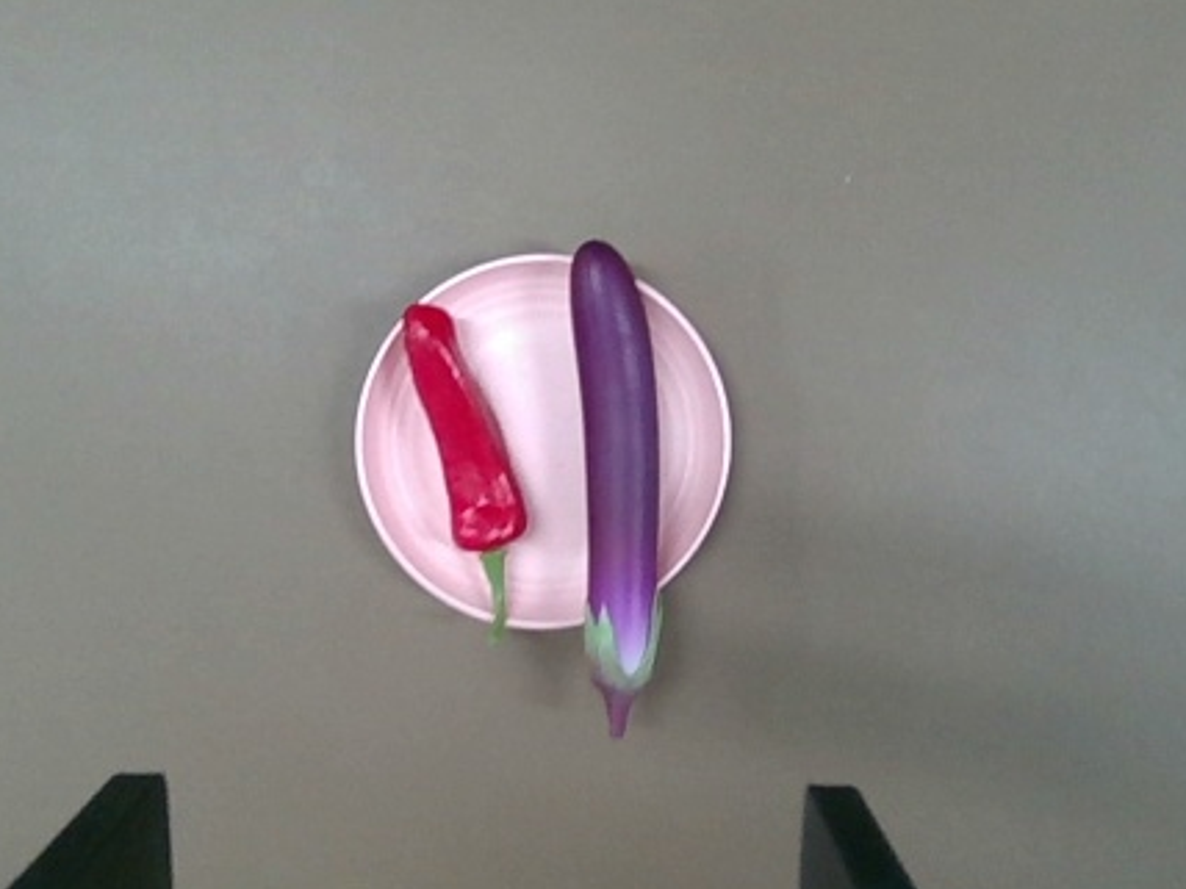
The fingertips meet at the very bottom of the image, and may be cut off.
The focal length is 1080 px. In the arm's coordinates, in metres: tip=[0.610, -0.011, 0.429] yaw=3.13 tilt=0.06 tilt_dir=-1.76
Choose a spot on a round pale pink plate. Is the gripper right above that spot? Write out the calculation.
Round pale pink plate: at (511, 303)
Where the gripper would land: (529, 532)
Offset right in the image: about -0.007 m
Offset up in the image: about 0.126 m
Image right, in the arm's axes = (cos(yaw), sin(yaw)) = (cos(3.13), sin(3.13)) = (-1.000, 0.012)
Image up, in the arm's axes = (-sin(yaw), cos(yaw)) = (-0.012, -1.000)
Move = offset right * image right + offset up * image up = -0.007 * (-1.000, 0.012) + 0.126 * (-0.012, -1.000) = (0.005, -0.126) m
Target = tip + move = (0.610, -0.011) + (0.005, -0.126) = (0.615, -0.137) m
Distance to move = sqrt(0.005^2 + (-0.126)^2) = 0.126 m
Lined up (within 0.02 m)? 0.126 >= 0.02, so no
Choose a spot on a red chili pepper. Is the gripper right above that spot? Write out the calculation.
Red chili pepper: at (486, 505)
Where the gripper would land: (529, 532)
Offset right in the image: about -0.021 m
Offset up in the image: about 0.019 m
Image right, in the arm's axes = (cos(yaw), sin(yaw)) = (cos(3.13), sin(3.13)) = (-1.000, 0.012)
Image up, in the arm's axes = (-sin(yaw), cos(yaw)) = (-0.012, -1.000)
Move = offset right * image right + offset up * image up = -0.021 * (-1.000, 0.012) + 0.019 * (-0.012, -1.000) = (0.021, -0.019) m
Target = tip + move = (0.610, -0.011) + (0.021, -0.019) = (0.631, -0.030) m
Distance to move = sqrt(0.021^2 + (-0.019)^2) = 0.028 m
Lined up (within 0.02 m)? 0.028 >= 0.02, so no
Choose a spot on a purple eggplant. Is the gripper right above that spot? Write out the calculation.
Purple eggplant: at (616, 372)
Where the gripper would land: (529, 532)
Offset right in the image: about 0.046 m
Offset up in the image: about 0.086 m
Image right, in the arm's axes = (cos(yaw), sin(yaw)) = (cos(3.13), sin(3.13)) = (-1.000, 0.012)
Image up, in the arm's axes = (-sin(yaw), cos(yaw)) = (-0.012, -1.000)
Move = offset right * image right + offset up * image up = 0.046 * (-1.000, 0.012) + 0.086 * (-0.012, -1.000) = (-0.047, -0.085) m
Target = tip + move = (0.610, -0.011) + (-0.047, -0.085) = (0.563, -0.096) m
Distance to move = sqrt((-0.047)^2 + (-0.085)^2) = 0.097 m
Lined up (within 0.02 m)? 0.097 >= 0.02, so no
